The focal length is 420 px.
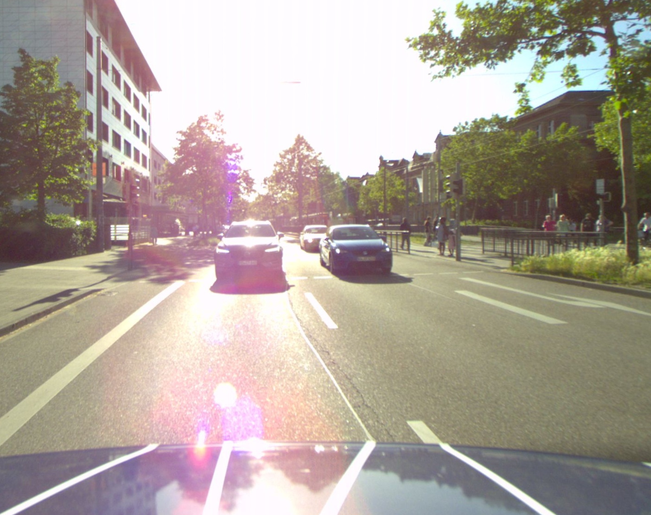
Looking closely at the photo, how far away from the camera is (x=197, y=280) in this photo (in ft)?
40.5

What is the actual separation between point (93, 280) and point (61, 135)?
9483 millimetres

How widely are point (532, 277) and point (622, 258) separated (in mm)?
1899

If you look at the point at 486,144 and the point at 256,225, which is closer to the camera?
the point at 256,225

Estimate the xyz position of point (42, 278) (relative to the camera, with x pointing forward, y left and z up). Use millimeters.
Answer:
(11376, 8651, -699)

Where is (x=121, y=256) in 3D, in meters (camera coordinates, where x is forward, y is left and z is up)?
(19.69, 10.37, -0.01)

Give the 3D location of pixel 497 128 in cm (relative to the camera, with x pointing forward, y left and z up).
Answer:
(5555, -1936, 1548)

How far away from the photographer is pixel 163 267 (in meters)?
15.9

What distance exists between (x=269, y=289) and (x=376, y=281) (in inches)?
124

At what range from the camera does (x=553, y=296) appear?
997cm

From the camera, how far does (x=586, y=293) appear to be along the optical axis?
1008 centimetres

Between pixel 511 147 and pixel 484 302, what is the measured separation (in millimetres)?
51185

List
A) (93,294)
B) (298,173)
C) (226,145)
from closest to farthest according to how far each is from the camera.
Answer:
(93,294) < (226,145) < (298,173)

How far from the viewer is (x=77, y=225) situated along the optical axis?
1827cm

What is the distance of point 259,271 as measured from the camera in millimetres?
11754

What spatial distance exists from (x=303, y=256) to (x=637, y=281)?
1288 centimetres

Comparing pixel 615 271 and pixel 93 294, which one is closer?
pixel 93 294

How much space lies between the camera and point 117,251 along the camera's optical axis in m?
23.2

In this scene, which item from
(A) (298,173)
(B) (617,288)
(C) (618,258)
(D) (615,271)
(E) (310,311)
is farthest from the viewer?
(A) (298,173)

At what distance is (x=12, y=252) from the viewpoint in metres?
14.7

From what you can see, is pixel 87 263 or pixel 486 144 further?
pixel 486 144

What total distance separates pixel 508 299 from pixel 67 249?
17.3m

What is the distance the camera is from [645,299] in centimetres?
895
